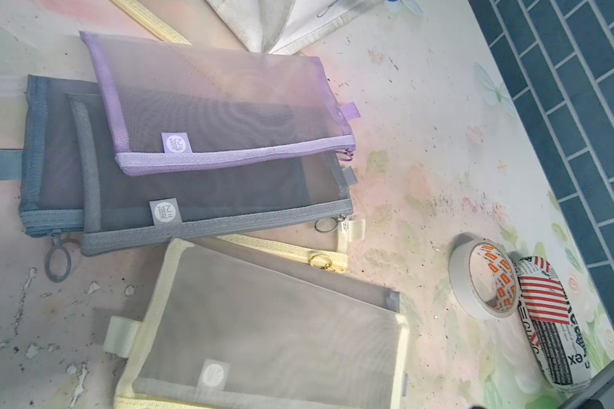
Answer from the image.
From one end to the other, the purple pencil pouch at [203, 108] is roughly 22.3 cm.
